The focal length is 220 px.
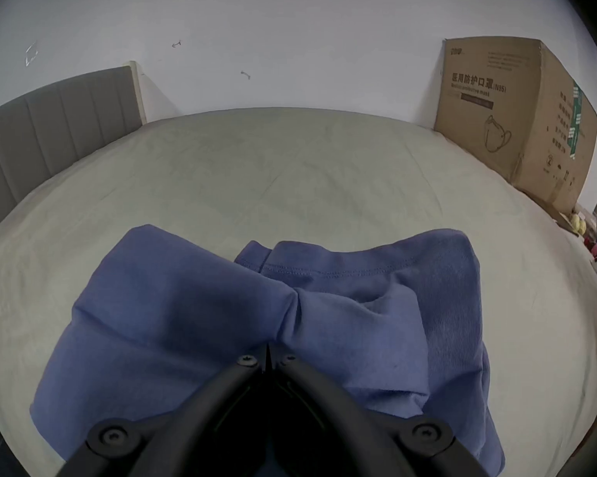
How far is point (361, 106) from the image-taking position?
2.920ft

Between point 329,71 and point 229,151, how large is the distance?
0.766 metres

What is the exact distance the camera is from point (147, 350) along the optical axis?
9.1cm

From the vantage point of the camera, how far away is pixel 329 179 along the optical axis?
0.946ft

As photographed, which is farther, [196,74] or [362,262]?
[196,74]

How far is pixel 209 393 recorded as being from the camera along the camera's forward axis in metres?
0.056

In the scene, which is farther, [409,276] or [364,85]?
[364,85]

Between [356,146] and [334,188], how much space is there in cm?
21.6

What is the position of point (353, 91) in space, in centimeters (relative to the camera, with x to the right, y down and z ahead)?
(26.4, -66.5, 84.7)

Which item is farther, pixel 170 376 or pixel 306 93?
pixel 306 93

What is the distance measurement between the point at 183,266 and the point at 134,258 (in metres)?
0.033

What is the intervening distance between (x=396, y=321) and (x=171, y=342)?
0.411 ft

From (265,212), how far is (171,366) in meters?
0.166

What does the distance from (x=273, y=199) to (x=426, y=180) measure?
0.263m

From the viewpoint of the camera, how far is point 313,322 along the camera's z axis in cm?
10.8

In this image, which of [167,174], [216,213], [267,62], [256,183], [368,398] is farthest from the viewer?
[267,62]

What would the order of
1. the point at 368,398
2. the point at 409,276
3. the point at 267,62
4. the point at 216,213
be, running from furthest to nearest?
the point at 267,62, the point at 216,213, the point at 409,276, the point at 368,398

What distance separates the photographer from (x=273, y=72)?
80.7 cm

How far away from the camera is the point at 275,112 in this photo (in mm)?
745

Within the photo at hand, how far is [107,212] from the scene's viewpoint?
0.222m

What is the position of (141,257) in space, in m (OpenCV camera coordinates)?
(-0.091, 0.010, 0.106)

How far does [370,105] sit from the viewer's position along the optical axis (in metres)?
0.881

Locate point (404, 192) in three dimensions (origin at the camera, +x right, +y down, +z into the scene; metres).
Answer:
(0.145, -0.063, 0.278)
